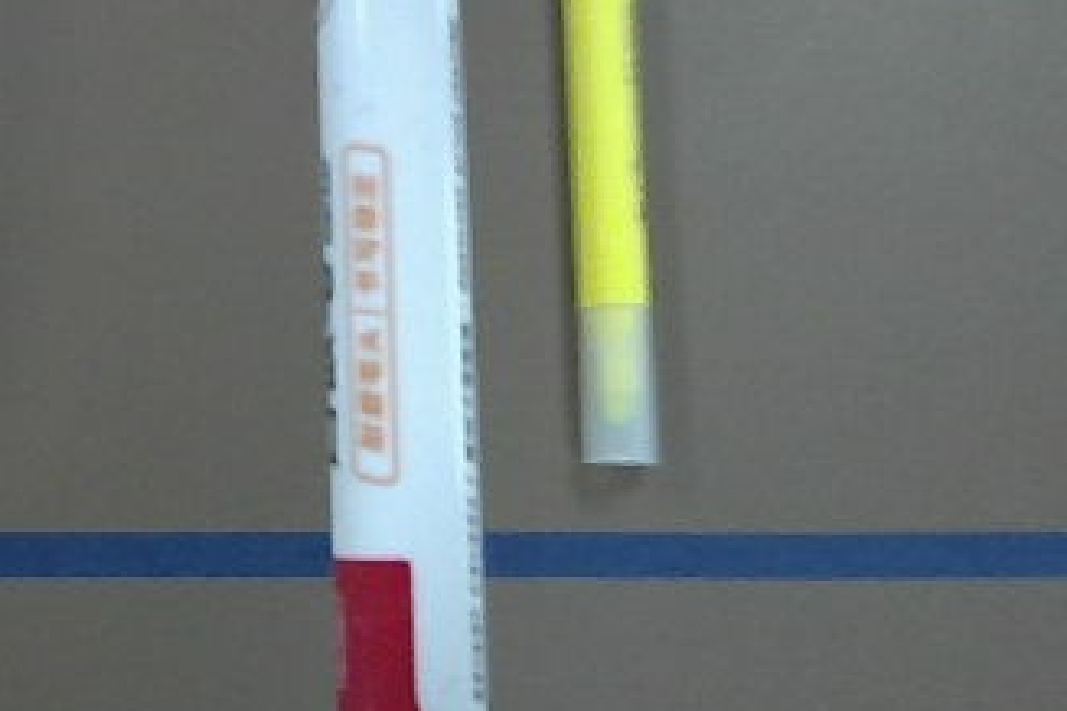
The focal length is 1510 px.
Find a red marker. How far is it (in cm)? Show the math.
Position in the image: (409, 520)
Edge pixels: (333, 392), (474, 388)
Apparent size = √((474 − 333)² + (392 − 388)²) = 141 px
Physical size ≈ 1.3 cm
Distance = focal length × physical size / apparent size = 1510 × 1.3 / 141 = 13.9 cm
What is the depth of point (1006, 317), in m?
0.351
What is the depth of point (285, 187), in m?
0.364
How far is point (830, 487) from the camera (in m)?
0.345
